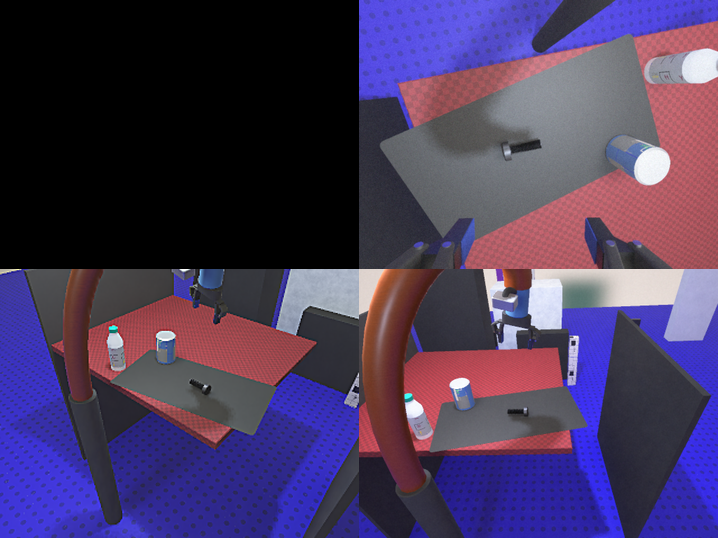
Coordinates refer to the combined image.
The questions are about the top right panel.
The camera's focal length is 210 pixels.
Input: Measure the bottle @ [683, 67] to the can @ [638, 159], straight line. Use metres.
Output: Somewhere around 0.174 metres.
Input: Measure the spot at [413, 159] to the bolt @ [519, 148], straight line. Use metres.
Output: Somewhere around 0.203 metres.
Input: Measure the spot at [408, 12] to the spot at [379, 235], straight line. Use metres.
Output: Somewhere around 0.955 metres.
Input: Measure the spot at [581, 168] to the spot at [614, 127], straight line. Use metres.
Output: Somewhere around 0.117 metres.
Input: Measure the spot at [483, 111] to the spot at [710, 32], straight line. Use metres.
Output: Somewhere around 0.524 metres.
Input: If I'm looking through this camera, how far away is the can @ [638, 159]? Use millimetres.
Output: I'd say 370 millimetres.
